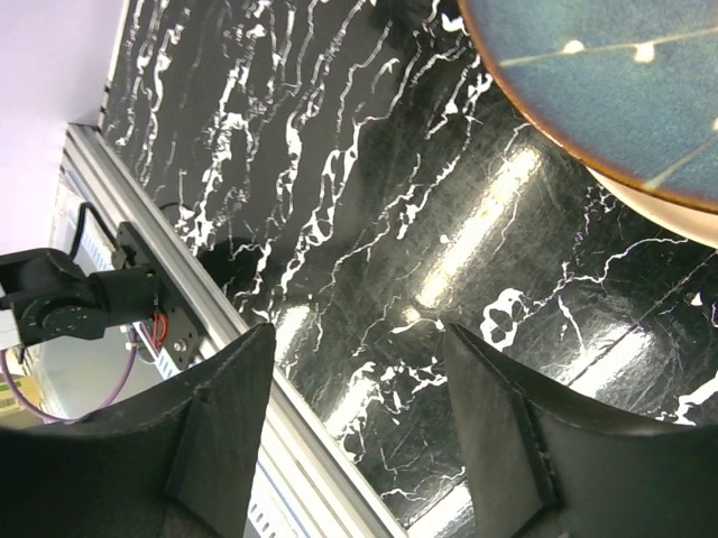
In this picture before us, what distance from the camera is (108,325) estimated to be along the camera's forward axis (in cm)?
46.2

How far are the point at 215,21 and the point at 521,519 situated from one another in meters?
0.459

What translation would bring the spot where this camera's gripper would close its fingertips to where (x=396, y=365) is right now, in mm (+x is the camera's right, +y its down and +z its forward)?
(26, 48, 173)

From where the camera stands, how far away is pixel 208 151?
0.432 m

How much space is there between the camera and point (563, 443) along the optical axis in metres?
0.062

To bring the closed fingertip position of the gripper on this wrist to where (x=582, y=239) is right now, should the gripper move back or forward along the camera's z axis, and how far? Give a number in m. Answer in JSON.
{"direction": "forward", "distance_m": 0.088}

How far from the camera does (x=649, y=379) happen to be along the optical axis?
0.738 ft

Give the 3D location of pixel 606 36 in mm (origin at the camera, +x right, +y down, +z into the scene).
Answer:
(74, -72, 132)

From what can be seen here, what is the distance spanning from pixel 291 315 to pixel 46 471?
0.339m

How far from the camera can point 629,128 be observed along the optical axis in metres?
0.126

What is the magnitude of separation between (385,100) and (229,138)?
0.580ft

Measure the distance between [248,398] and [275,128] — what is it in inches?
11.94

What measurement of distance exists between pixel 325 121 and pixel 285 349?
0.649ft

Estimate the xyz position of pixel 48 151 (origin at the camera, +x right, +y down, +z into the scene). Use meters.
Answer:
(-0.462, -0.179, 0.638)

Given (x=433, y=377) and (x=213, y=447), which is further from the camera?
(x=433, y=377)

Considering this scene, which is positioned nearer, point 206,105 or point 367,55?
point 367,55

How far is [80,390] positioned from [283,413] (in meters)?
0.494

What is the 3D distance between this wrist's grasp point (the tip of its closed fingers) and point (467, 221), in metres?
0.153

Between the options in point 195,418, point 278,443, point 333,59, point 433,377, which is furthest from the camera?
point 278,443

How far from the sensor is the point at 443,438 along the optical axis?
30.4 cm

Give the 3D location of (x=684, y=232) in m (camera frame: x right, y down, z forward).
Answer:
(0.124, -0.016, 0.167)

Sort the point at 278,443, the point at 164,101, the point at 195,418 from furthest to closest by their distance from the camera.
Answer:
the point at 164,101
the point at 278,443
the point at 195,418

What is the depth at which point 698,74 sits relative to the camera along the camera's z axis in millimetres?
121

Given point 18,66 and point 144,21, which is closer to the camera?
point 144,21

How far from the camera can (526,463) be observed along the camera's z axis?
0.249 feet

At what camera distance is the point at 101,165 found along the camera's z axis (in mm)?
582

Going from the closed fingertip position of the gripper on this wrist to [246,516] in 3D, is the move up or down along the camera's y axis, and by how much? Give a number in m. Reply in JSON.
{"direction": "down", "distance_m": 0.044}
